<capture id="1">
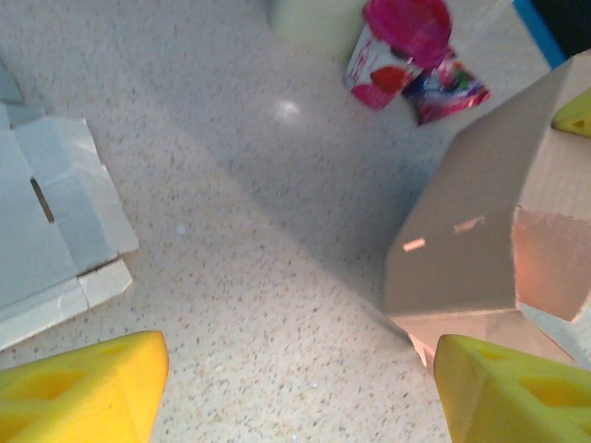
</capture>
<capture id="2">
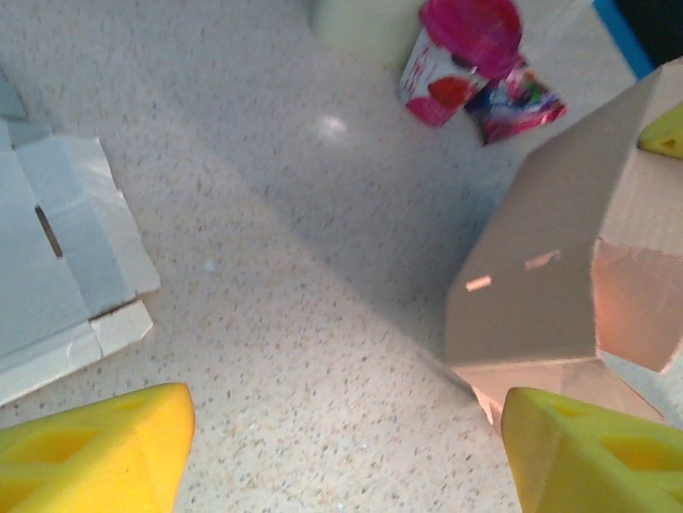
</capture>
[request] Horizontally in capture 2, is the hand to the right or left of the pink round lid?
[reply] left
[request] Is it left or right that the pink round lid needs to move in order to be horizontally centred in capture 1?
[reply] left
